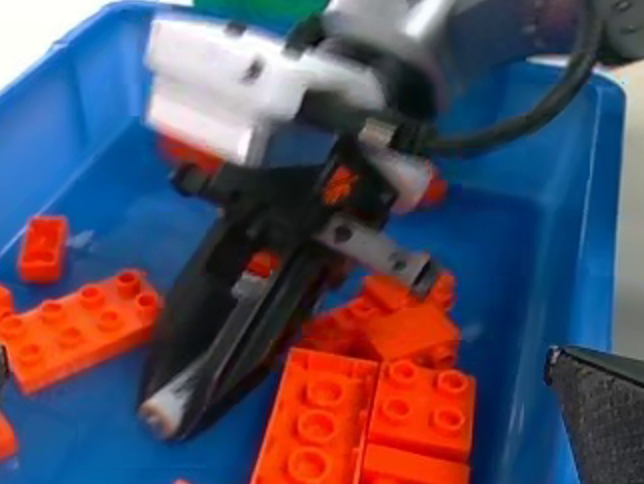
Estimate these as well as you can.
The distance from the camera to the surface at (183, 229) is 323 mm.
Straight-line distance, the surface at (407, 457) to the surface at (205, 113): 111 mm.
The surface at (65, 199) sits 331 mm from the camera.
